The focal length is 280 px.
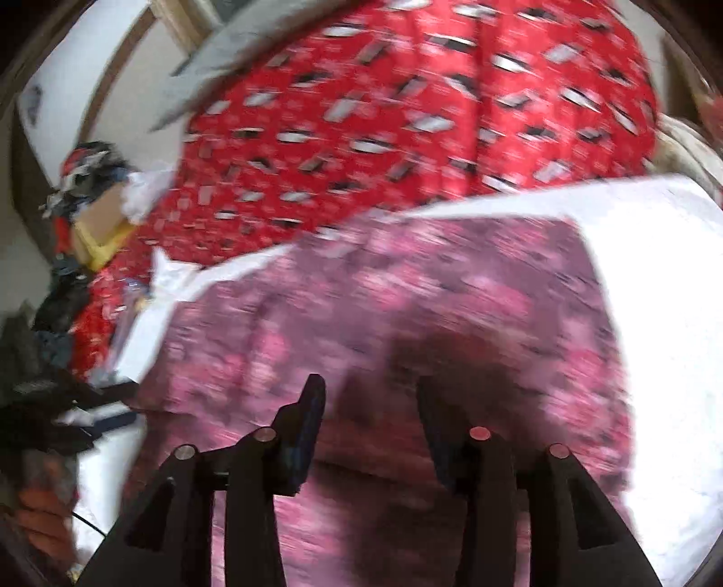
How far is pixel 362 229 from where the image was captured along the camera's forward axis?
264mm

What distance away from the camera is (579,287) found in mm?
131

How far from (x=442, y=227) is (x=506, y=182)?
0.180 meters

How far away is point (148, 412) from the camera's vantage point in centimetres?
19.7

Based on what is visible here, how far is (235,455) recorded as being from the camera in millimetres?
64

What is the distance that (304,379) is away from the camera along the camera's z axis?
16.8 centimetres

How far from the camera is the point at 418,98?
0.256 m

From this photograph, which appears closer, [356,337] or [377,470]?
[377,470]

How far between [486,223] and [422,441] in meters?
0.168

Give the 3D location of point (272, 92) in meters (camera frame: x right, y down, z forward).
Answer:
(-0.123, -0.282, 0.273)

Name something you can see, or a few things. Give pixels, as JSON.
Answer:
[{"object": "cardboard box", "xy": [95, 217]}]

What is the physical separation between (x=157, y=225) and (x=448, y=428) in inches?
27.40

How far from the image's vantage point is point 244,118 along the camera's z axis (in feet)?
1.001

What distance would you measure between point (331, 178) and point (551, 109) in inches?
12.47

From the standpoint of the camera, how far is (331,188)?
375 mm

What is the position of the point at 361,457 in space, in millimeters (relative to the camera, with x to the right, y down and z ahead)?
(-2, 76, 122)

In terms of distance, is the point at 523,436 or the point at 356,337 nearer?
the point at 523,436

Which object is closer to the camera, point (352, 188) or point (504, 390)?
point (504, 390)
